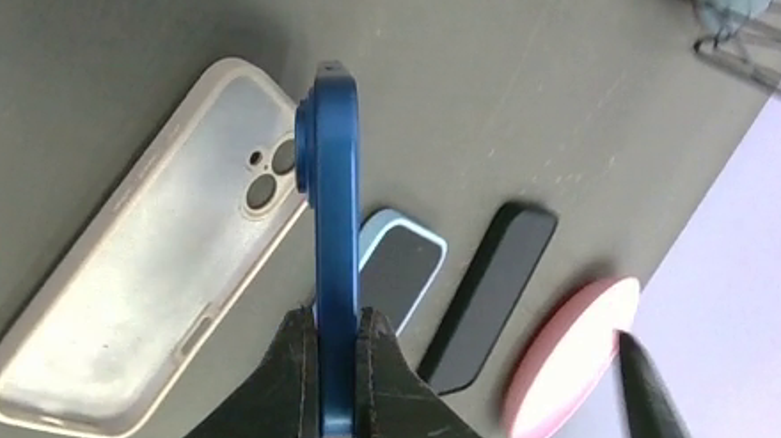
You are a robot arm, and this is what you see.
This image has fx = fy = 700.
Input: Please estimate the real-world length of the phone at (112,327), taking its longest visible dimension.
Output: 15.6 centimeters
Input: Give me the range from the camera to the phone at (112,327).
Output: 26.0 centimeters
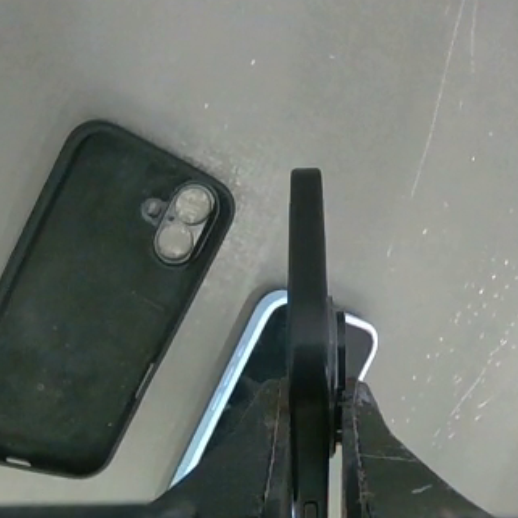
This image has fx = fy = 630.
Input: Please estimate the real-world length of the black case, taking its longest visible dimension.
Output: 15.3 centimeters
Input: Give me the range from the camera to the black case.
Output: 27.4 centimeters
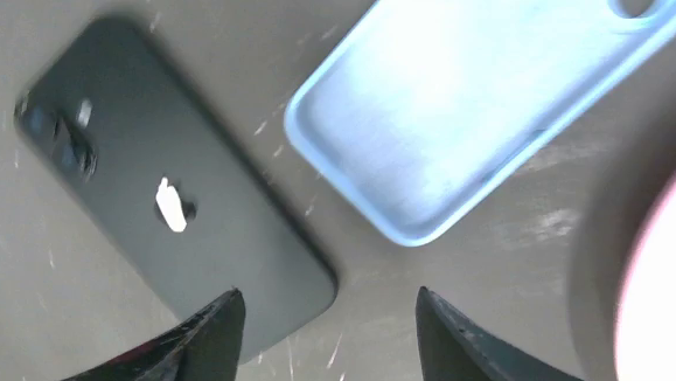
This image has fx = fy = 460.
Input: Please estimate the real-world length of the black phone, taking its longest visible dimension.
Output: 14.6 centimeters
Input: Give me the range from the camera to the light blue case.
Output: 16.5 centimeters
